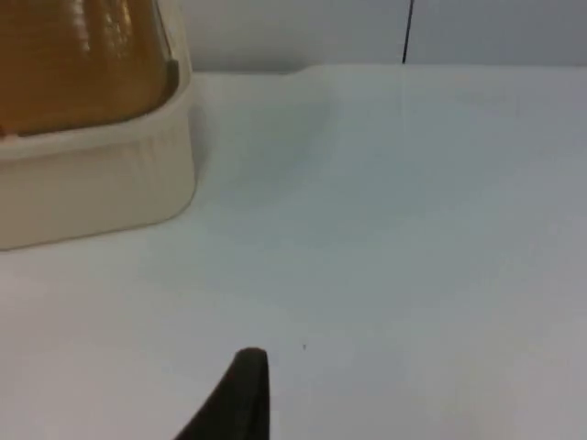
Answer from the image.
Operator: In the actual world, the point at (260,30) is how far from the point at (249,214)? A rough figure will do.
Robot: 12 inches.
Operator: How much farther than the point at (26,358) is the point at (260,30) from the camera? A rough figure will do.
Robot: 11 inches.
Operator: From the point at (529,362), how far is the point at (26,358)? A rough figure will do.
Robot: 15 inches.
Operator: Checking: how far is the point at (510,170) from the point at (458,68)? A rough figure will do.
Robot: 8 inches.
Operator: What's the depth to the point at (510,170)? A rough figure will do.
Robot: 23 inches.
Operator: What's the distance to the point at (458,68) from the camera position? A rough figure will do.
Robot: 29 inches.
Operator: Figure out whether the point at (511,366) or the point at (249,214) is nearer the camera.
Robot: The point at (511,366).
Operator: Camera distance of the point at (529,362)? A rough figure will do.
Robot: 17 inches.
